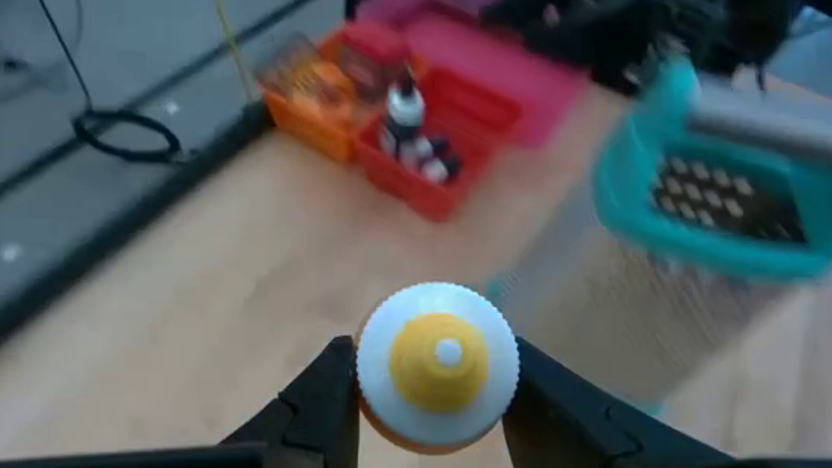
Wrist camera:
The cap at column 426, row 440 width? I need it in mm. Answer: around 28 mm
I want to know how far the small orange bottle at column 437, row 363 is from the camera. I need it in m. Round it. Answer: around 0.07 m
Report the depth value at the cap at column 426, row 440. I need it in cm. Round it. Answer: around 8 cm
